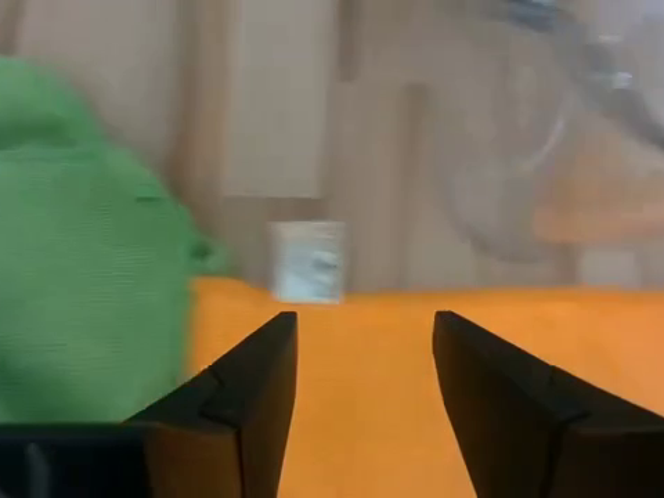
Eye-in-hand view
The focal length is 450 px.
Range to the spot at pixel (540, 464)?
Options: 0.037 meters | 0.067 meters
0.067 meters
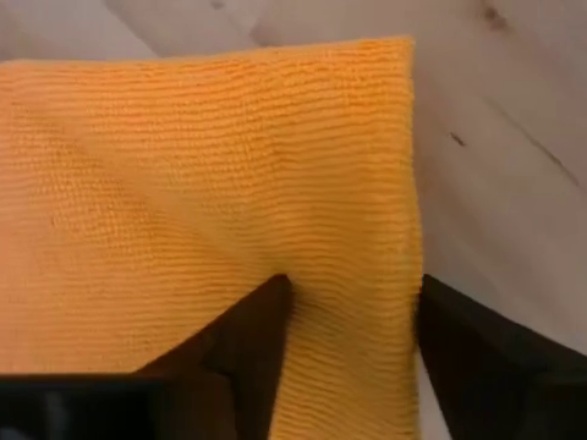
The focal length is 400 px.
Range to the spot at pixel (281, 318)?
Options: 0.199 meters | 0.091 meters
0.091 meters
